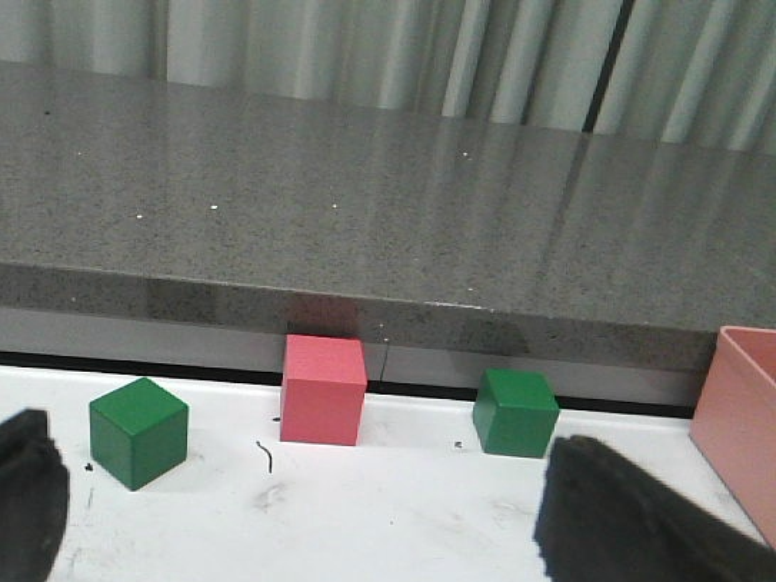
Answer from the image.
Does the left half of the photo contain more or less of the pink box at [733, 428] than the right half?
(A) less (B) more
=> (A) less
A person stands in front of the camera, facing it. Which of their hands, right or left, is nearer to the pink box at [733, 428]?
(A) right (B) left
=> (B) left
